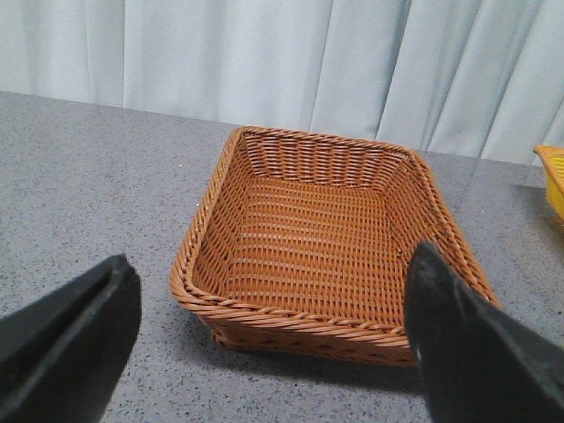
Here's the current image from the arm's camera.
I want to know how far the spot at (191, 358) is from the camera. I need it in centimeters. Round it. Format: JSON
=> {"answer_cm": 34}
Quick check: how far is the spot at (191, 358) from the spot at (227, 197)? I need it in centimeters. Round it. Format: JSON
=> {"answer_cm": 17}
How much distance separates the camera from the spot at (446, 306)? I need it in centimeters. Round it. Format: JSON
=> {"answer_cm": 9}
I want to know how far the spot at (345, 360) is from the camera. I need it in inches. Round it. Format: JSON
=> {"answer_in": 14}
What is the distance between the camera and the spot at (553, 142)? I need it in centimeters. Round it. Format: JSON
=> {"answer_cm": 77}
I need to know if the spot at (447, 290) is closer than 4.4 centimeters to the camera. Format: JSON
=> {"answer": false}
